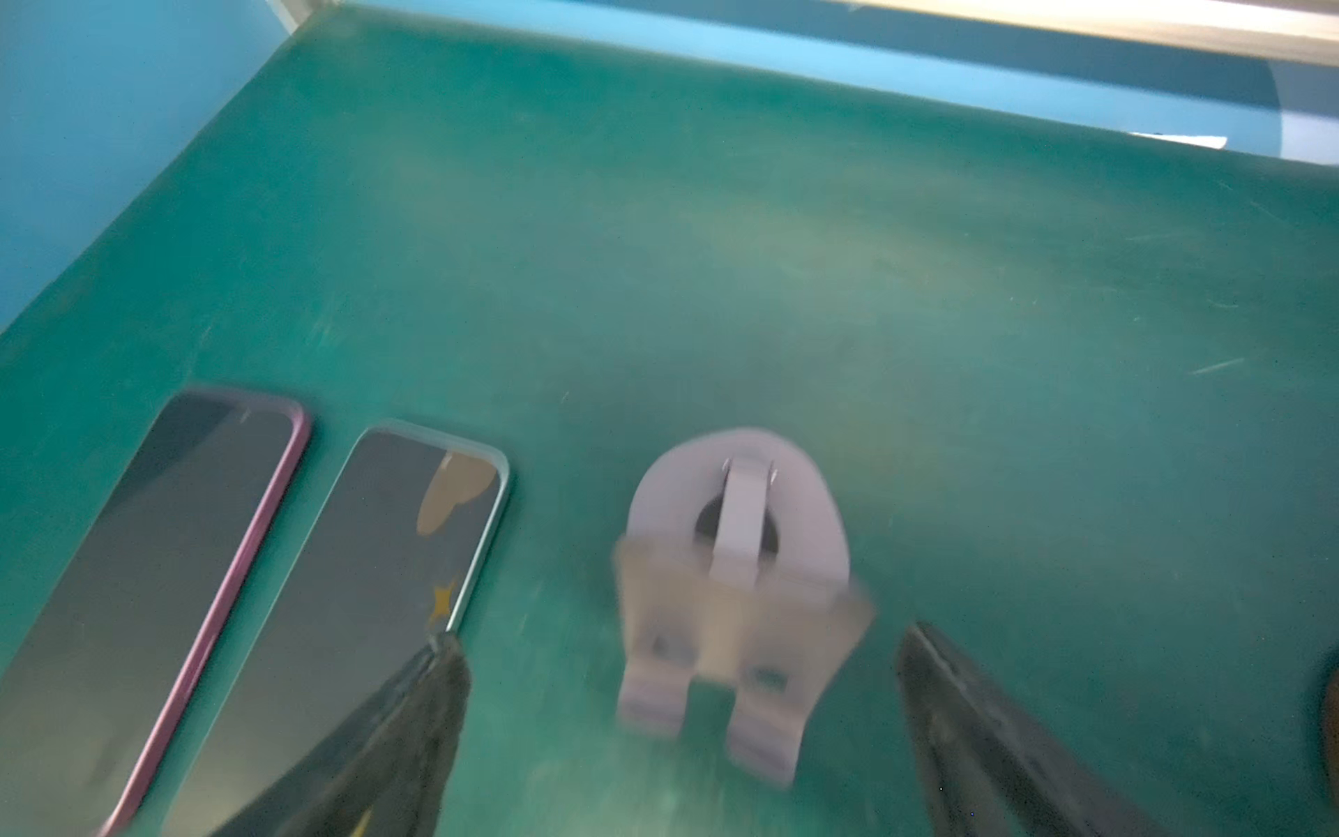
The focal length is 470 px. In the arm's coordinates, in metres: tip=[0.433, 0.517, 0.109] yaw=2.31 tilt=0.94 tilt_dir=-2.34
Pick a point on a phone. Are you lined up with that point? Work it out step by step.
Phone: at (114, 684)
Spot straight below the gripper: (689, 647)
Offset right in the picture ≈ -0.213 m
Offset up in the picture ≈ -0.010 m
Picture right, in the arm's axes = (cos(yaw), sin(yaw)) = (cos(2.31), sin(2.31)) = (-0.674, 0.739)
Picture up, in the arm's axes = (-sin(yaw), cos(yaw)) = (-0.739, -0.674)
Move = offset right × picture right + offset up × picture up = -0.213 × (-0.674, 0.739) + (-0.010) × (-0.739, -0.674) = (0.151, -0.151) m
New position = tip + move = (0.433, 0.517) + (0.151, -0.151) = (0.584, 0.366) m
Length of the move = √(0.151² + (-0.151)²) = 0.214 m
Lined up (within 0.02 m)? 0.214 ≥ 0.02, so no
